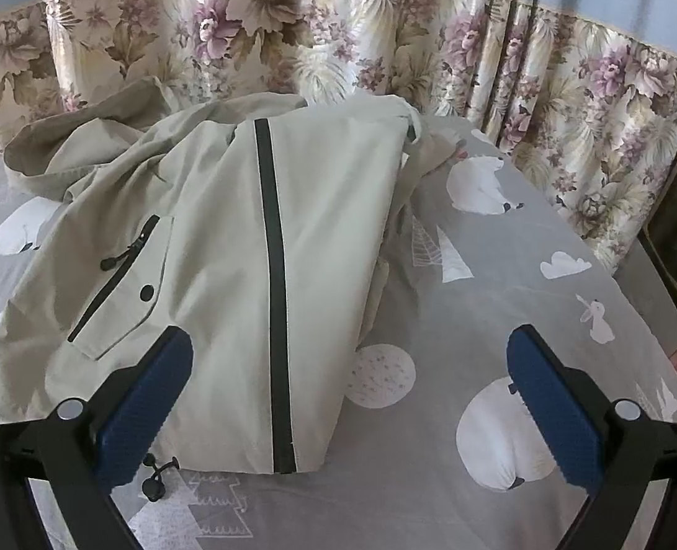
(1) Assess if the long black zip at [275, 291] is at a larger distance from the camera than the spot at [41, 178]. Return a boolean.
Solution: False
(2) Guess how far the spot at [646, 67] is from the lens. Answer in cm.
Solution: 54.0 centimeters.
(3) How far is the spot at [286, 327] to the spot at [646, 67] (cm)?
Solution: 89.5 centimeters.
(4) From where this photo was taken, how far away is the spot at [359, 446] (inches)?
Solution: 9.8 inches.
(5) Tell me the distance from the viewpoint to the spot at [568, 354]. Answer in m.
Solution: 0.305 meters.
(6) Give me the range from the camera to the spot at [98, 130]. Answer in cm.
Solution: 40.2 centimeters.
